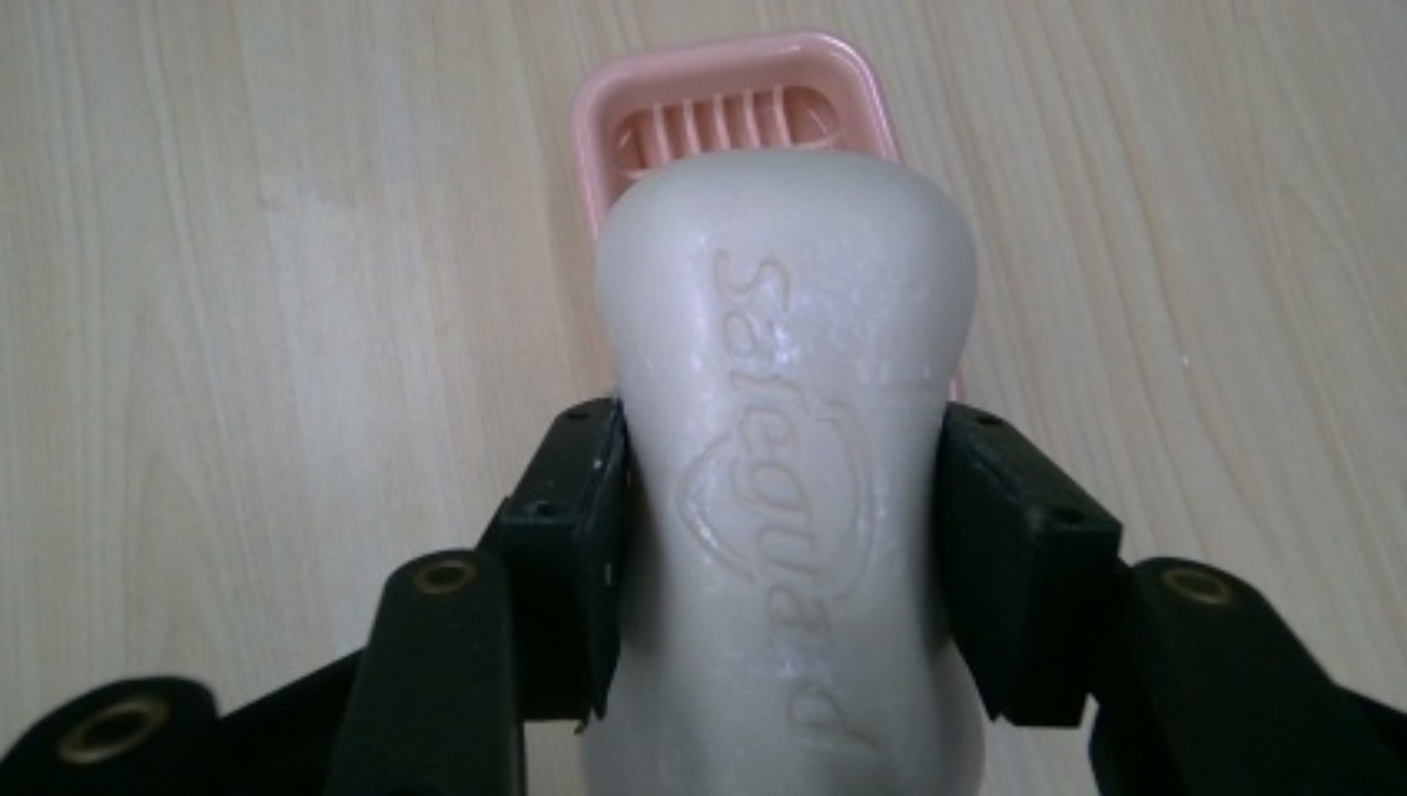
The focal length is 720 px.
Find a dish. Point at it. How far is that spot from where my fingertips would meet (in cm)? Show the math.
Where the fingertips would meet: pixel (759, 439), depth ~ 11.2 cm
Dish: pixel (731, 104), depth ~ 19.3 cm
Ahead = object depth - fingertip depth = 19.3 - 11.2 = 8.1 cm
Right of the fingertips ~ -0.1 cm
Down from the fingertips ~ -8.5 cm
Total distance = sqrt(ahead**2 + right**2 + down**2) = sqrt(8.1**2 + (-0.1)**2 + (-8.5)**2) = 11.7 cm
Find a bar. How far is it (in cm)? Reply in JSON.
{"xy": [791, 412], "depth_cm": 7.0}
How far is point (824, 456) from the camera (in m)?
0.069
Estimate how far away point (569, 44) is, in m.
0.224
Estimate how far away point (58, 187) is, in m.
0.207
